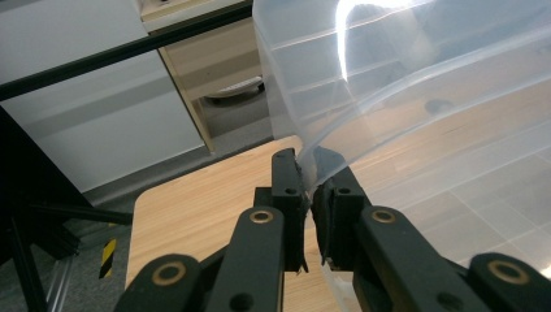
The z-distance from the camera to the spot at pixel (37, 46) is one hundred nine centimetres.
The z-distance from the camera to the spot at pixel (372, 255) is seven centimetres.
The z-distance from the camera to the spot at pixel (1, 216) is one hundred three centimetres.
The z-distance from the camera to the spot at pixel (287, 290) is thirty-one centimetres.
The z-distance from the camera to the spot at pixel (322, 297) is twenty-nine centimetres.
